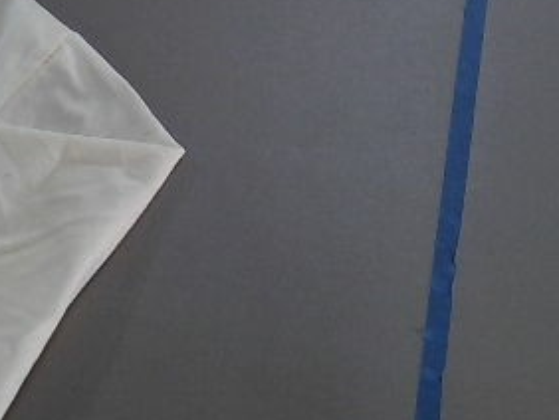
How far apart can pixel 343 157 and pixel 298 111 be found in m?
0.029

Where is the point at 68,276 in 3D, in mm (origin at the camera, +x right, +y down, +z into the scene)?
(-87, 28, 372)

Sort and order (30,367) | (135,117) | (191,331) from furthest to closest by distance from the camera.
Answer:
(135,117), (191,331), (30,367)

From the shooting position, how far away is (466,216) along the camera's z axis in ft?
1.348

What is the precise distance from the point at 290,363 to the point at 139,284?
0.071 meters

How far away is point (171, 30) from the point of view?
16.65 inches

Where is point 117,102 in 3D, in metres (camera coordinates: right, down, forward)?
(-0.073, -0.049, 0.409)

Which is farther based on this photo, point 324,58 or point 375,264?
point 324,58

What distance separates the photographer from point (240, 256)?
39.4 centimetres

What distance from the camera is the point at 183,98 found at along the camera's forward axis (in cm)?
41.4

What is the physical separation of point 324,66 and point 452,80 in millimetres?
58

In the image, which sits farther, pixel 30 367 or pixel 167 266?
pixel 167 266

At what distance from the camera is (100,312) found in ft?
1.251

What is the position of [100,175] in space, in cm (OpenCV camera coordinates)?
(-7.8, -1.5, 39.3)

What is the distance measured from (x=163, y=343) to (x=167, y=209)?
5.9 centimetres

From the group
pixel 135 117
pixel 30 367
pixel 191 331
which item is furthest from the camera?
pixel 135 117

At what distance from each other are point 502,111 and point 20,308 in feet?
0.752

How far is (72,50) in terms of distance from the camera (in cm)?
41.1

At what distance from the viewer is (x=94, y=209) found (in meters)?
0.386

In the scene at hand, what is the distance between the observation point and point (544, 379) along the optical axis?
393 millimetres

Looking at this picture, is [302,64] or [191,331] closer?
[191,331]

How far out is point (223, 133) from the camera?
0.411 metres

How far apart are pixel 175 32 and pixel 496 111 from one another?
14.9 cm
